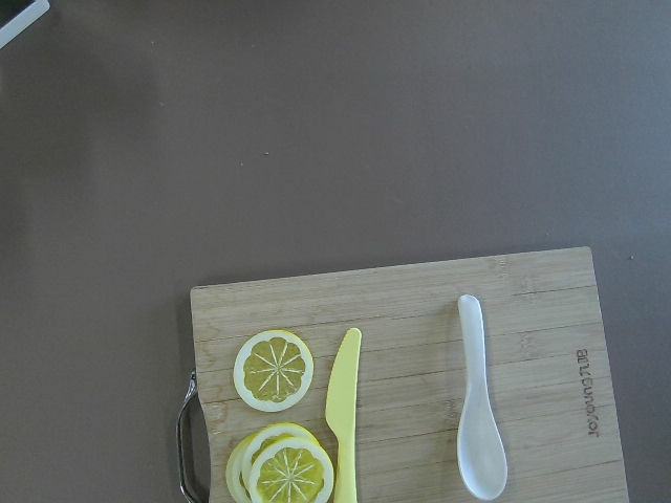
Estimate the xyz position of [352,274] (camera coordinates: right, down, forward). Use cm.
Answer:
(1.3, 1.6, 37.8)

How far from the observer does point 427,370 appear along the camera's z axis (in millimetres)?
376

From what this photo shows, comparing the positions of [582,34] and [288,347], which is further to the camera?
[582,34]

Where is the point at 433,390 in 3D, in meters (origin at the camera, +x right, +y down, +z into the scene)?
(0.075, 0.106, 0.375)

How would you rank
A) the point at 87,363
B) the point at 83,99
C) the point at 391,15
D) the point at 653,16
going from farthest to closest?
the point at 653,16 → the point at 391,15 → the point at 83,99 → the point at 87,363

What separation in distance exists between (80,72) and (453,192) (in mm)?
316

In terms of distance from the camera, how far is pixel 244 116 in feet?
1.299

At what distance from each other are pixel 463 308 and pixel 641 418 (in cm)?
19.0

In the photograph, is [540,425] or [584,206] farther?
[584,206]

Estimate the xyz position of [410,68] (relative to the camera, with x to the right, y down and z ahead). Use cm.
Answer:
(6.5, -16.1, 42.3)

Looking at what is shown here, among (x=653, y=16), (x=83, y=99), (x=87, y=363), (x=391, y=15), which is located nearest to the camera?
(x=87, y=363)

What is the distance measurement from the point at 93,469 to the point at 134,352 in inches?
3.37

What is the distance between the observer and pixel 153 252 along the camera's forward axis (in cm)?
37.2

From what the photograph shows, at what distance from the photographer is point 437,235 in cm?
40.9

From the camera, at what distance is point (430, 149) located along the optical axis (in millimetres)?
417

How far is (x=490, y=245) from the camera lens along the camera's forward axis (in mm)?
414

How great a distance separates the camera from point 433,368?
37.7 cm

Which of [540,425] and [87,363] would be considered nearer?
[87,363]

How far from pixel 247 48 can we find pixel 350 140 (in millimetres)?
114

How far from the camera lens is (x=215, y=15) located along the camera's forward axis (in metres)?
0.401

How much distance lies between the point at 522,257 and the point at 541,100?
0.493 feet

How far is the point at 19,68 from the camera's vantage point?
1.224 ft

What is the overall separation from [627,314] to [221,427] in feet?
1.154
